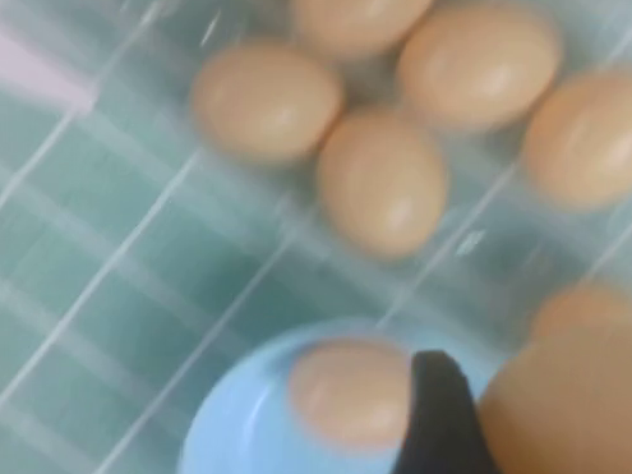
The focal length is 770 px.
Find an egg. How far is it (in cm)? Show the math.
Location: (475, 65)
Opposite edges: (415, 32), (540, 95)
Span in the image = sqrt((540 - 415)**2 + (95 - 32)**2) = 140 px
Real span ~ 4.6 cm
Distance = focal length * real span / span in the image = 770 * 4.6 / 140 = 25.3 cm
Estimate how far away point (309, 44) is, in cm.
27.8
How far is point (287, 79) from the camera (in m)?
0.253
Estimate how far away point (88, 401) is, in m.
0.309
